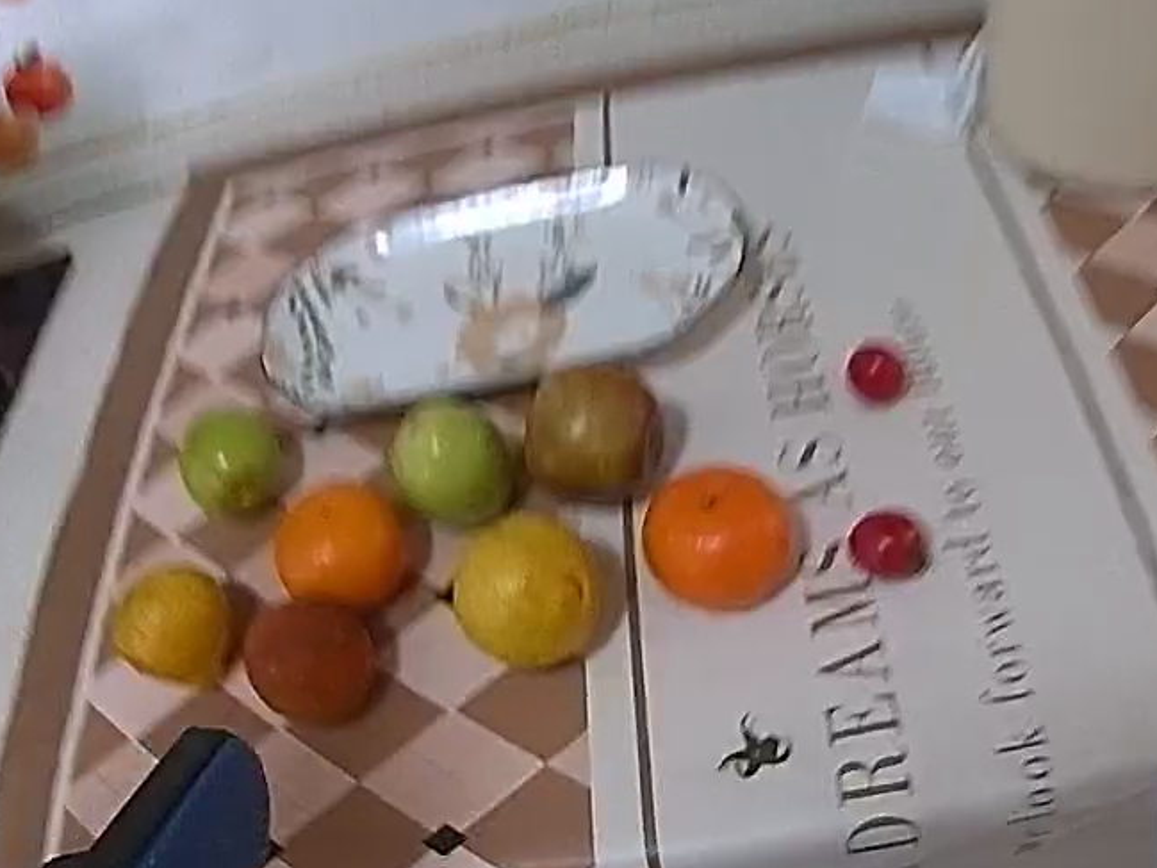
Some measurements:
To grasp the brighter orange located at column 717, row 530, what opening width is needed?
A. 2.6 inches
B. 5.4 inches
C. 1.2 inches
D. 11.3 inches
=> A
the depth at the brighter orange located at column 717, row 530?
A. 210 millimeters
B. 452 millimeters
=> B
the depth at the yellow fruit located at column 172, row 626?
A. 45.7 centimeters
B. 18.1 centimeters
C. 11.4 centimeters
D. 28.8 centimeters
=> A
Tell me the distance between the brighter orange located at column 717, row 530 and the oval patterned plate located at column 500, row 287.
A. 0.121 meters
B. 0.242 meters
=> B
